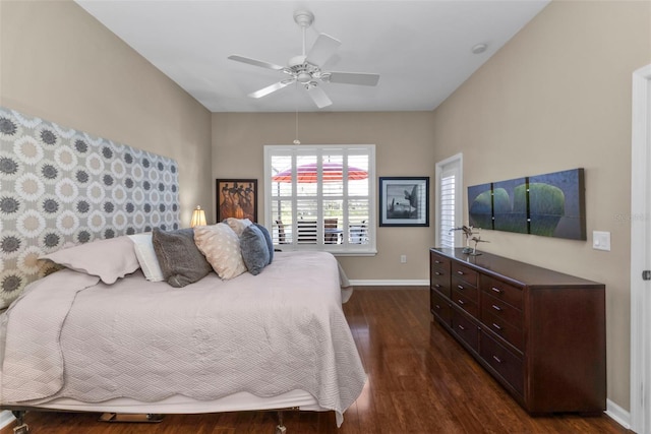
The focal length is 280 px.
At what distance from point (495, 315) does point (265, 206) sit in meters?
3.55

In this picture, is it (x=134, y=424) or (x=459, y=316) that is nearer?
(x=134, y=424)

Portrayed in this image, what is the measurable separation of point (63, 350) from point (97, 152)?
153 centimetres

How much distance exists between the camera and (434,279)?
3.22m

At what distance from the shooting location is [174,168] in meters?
3.44

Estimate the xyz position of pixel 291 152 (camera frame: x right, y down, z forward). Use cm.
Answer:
(-57, -107, 467)

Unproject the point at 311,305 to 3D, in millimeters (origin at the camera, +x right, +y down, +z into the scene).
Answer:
(-80, 514, 1622)

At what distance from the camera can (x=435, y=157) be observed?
4.56 m

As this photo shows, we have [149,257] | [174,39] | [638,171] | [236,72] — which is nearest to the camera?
[638,171]

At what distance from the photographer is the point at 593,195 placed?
1.86 meters

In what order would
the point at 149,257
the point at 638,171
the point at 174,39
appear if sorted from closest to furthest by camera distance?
the point at 638,171
the point at 149,257
the point at 174,39

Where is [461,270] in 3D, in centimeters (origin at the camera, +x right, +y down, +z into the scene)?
(127, 51, 262)

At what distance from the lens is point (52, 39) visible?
6.51 ft

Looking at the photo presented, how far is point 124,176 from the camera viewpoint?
8.52ft

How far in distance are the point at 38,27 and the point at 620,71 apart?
3.74 meters

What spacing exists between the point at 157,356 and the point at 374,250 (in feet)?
11.6

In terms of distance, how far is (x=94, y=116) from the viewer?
2.33 meters

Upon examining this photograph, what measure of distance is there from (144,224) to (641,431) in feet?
13.3

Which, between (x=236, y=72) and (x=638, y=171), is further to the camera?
(x=236, y=72)

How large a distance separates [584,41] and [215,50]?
307 centimetres

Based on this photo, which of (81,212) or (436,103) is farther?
(436,103)

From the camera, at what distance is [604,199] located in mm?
1787

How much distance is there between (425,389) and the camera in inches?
80.3
